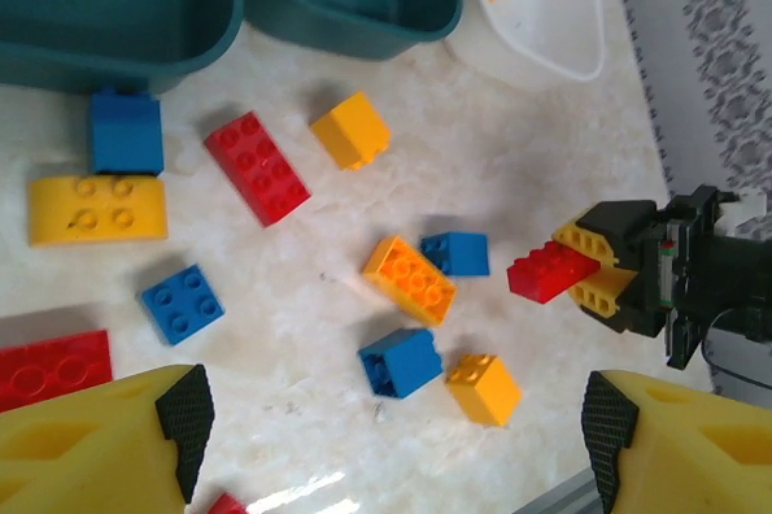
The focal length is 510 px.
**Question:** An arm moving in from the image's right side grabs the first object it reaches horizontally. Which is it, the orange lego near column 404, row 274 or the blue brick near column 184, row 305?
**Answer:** The orange lego.

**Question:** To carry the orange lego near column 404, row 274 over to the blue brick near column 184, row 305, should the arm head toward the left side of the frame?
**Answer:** Yes.

